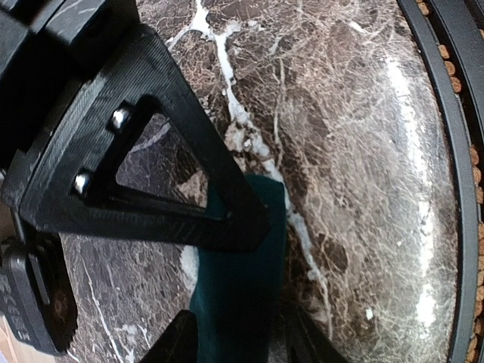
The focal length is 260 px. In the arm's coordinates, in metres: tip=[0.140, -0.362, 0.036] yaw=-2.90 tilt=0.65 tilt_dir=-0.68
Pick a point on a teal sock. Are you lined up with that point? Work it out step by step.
Teal sock: at (237, 289)
Where the gripper would land, going straight down: (253, 306)
Error right in the picture: about -0.006 m
Error up in the picture: about 0.009 m
Picture right, in the arm's axes = (cos(yaw), sin(yaw)) = (cos(-2.90), sin(-2.90)) = (-0.971, -0.239)
Picture up, in the arm's axes = (-sin(yaw), cos(yaw)) = (0.239, -0.971)
Move = error right * picture right + error up * picture up = -0.006 * (-0.971, -0.239) + 0.009 * (0.239, -0.971) = (0.008, -0.007) m
New position = tip + move = (0.140, -0.362) + (0.008, -0.007) = (0.148, -0.369) m
Distance to move = sqrt(0.008^2 + (-0.007)^2) = 0.011 m
Lined up (within 0.02 m)? 0.011 < 0.02, so yes
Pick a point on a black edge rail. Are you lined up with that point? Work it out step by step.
Black edge rail: at (454, 122)
Where the gripper would land, going straight down: (253, 306)
Error right in the picture: about 0.090 m
Error up in the picture: about 0.075 m
Picture right, in the arm's axes = (cos(yaw), sin(yaw)) = (cos(-2.90), sin(-2.90)) = (-0.971, -0.239)
Picture up, in the arm's axes = (-sin(yaw), cos(yaw)) = (0.239, -0.971)
Move = error right * picture right + error up * picture up = 0.090 * (-0.971, -0.239) + 0.075 * (0.239, -0.971) = (-0.069, -0.094) m
New position = tip + move = (0.140, -0.362) + (-0.069, -0.094) = (0.071, -0.456) m
Distance to move = sqrt((-0.069)^2 + (-0.094)^2) = 0.117 m
Lined up (within 0.02 m)? 0.117 >= 0.02, so no
